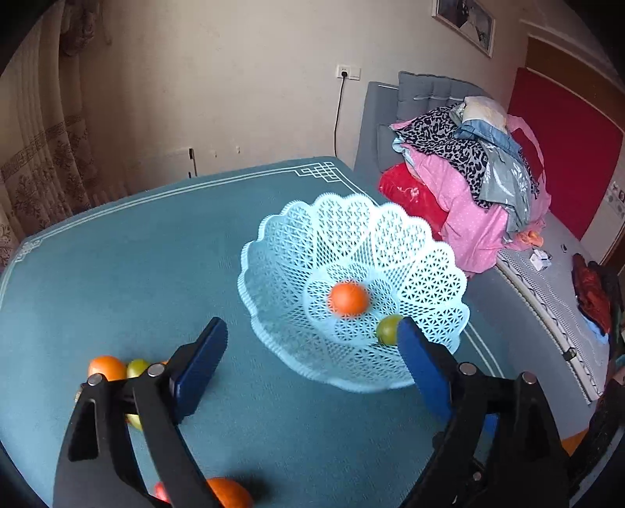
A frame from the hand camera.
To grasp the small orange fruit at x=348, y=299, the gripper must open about 4 cm.
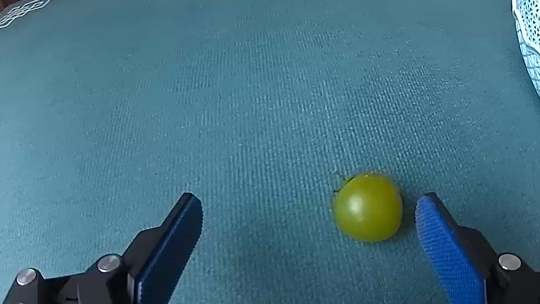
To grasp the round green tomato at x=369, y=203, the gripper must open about 3 cm.
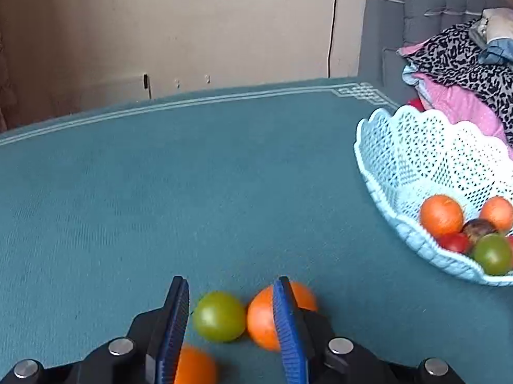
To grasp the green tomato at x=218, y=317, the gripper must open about 3 cm.
